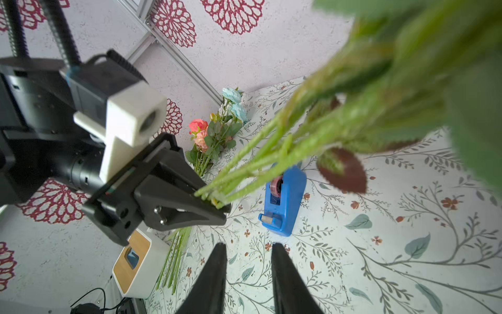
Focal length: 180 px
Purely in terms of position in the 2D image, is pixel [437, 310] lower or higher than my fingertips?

lower

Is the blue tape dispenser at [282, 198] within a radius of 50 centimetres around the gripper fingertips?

yes

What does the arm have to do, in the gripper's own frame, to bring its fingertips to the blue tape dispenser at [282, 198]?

right by 5.5 centimetres; down by 11.0 centimetres; forward by 17.5 centimetres

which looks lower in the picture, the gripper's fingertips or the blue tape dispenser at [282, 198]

the gripper's fingertips

